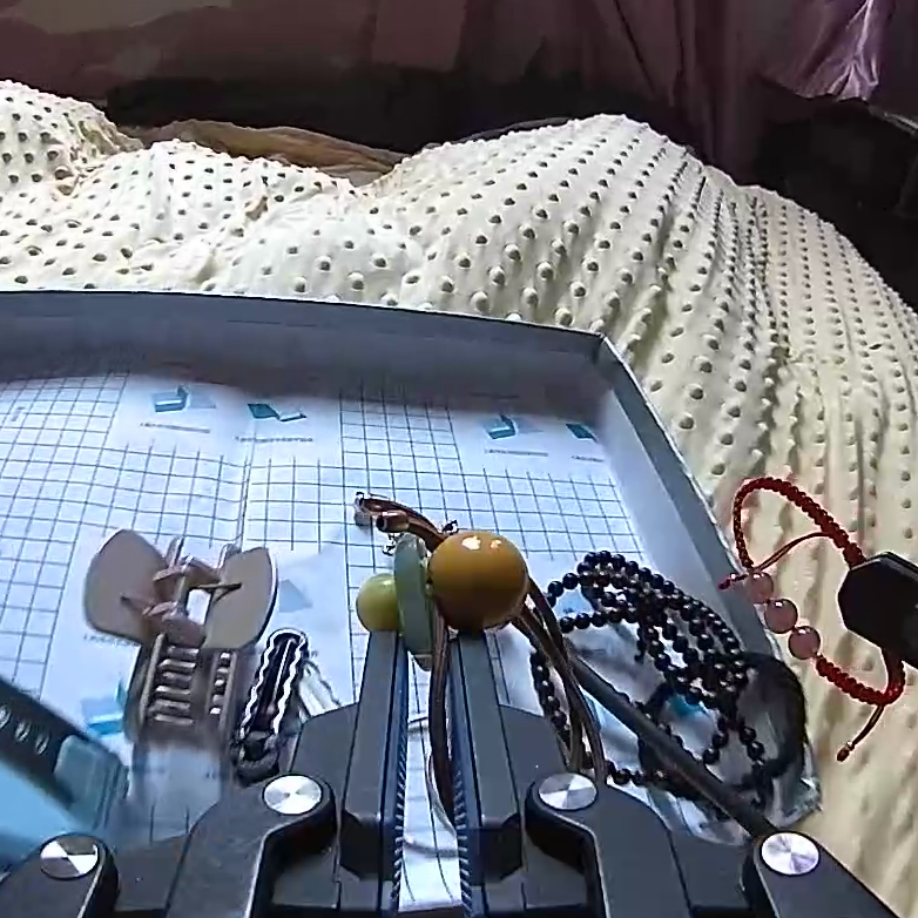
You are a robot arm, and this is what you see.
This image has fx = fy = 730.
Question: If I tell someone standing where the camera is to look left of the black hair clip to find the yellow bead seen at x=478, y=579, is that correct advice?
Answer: no

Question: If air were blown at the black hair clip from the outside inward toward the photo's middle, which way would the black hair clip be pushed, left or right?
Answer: right

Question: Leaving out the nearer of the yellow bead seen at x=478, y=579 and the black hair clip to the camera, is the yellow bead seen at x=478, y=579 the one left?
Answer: no

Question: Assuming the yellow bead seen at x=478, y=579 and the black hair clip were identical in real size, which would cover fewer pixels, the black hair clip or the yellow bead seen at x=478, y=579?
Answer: the black hair clip

